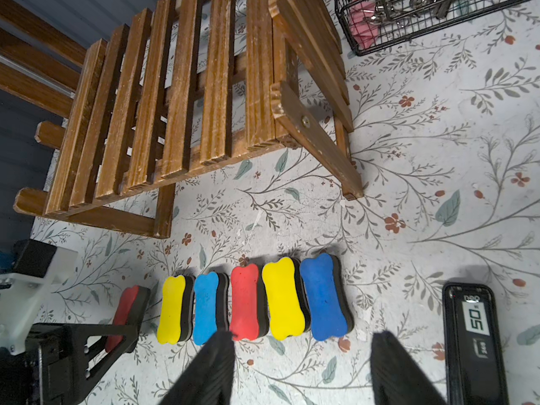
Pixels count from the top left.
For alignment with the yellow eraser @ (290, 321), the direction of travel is left.
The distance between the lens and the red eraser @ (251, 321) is 295 mm.
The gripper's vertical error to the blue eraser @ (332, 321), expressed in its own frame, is 131 mm down.
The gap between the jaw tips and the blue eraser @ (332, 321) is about 177 mm.
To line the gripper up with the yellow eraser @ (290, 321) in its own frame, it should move 15 mm left and 148 mm down.
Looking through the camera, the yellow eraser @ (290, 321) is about 277 mm away.
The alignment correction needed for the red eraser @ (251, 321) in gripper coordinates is 57 mm left and 163 mm down.
